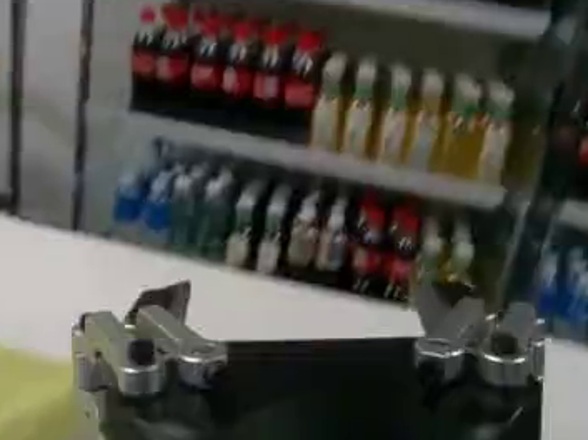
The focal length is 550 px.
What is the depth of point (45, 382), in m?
0.327
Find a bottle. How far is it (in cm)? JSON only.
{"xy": [327, 120], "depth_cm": 120.9}
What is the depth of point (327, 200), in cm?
139.1
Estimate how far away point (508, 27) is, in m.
1.098
